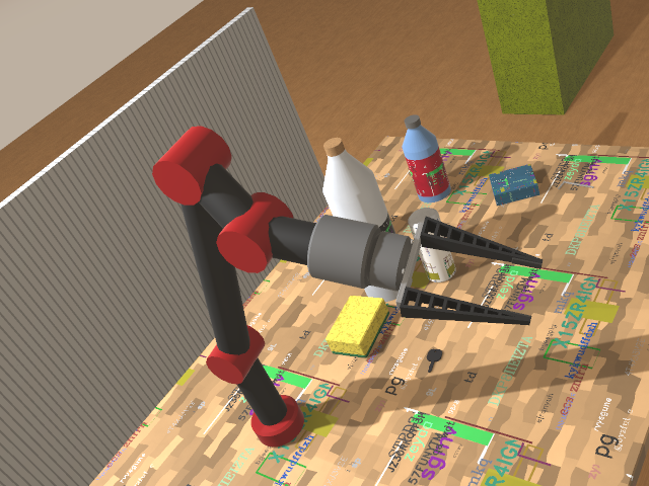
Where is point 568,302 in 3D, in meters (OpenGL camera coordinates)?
(0.385, -0.094, -1.125)

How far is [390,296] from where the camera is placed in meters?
1.265

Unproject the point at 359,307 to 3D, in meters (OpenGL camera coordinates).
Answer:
(0.060, -0.110, -1.229)

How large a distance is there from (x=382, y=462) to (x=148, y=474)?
1.283 feet

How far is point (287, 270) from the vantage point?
1.444m

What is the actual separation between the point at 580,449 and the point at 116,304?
963 mm

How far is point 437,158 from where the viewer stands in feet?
4.601

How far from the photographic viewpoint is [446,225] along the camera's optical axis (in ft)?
2.398

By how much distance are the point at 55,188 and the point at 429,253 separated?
0.704m

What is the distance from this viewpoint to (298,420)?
110.4 centimetres

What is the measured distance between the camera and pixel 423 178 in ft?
4.656

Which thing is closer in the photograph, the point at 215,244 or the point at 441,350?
the point at 215,244

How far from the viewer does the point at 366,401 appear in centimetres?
111.4

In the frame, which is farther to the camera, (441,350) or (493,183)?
(493,183)

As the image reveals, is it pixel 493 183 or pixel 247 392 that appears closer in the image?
pixel 247 392

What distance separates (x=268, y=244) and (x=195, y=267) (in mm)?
941

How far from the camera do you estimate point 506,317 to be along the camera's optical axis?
68.1 cm
